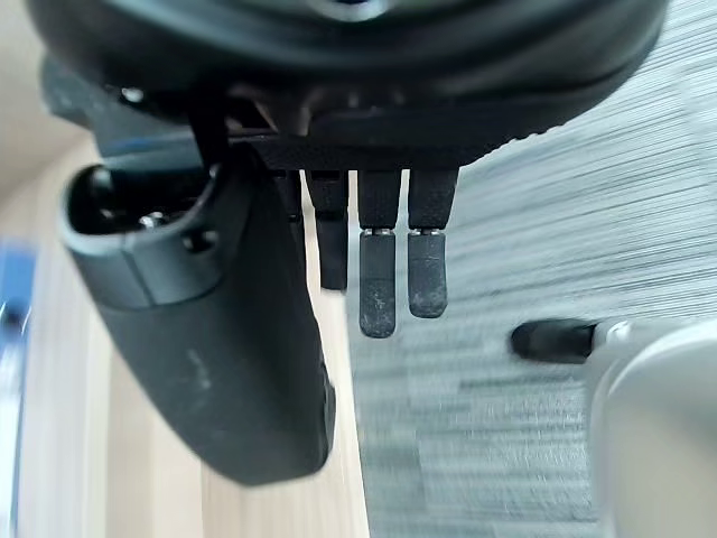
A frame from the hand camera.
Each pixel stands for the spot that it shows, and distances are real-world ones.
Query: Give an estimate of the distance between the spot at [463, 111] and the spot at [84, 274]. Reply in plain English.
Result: They're about 64 mm apart.
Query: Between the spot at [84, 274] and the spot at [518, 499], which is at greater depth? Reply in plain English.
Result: the spot at [518, 499]
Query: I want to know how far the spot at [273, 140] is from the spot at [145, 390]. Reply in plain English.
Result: approx 56 mm
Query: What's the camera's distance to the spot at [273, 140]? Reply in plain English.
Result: About 64 mm from the camera.
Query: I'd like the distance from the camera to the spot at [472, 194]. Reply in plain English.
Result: That's 629 mm.
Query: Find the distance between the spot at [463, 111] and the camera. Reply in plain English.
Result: I'd say 54 mm.
